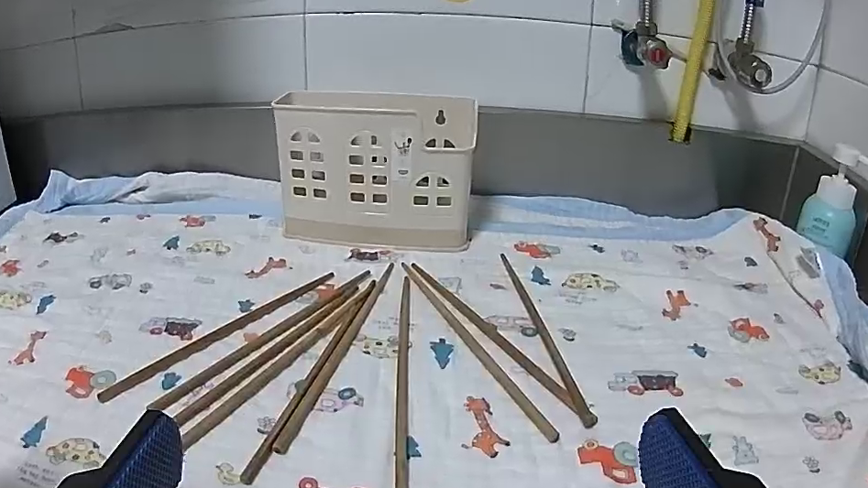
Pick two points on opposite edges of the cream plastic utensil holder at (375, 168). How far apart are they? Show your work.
Physical size ≈ 19.0 cm
Edges: (279, 167), (471, 175)
Size in the image = √((471 − 279)² + (175 − 167)²) = 192 px
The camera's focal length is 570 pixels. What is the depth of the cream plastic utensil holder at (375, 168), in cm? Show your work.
Distance = focal length × physical size ÷ size in the image = 570 × 19.0 ÷ 192 = 56.4 cm
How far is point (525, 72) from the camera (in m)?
0.623
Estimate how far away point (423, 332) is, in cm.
44.2
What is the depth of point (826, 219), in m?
0.478
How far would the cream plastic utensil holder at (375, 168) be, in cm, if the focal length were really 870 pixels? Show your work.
Distance = focal length × physical size ÷ size in the image = 870 × 19.0 ÷ 192 = 86.1 cm
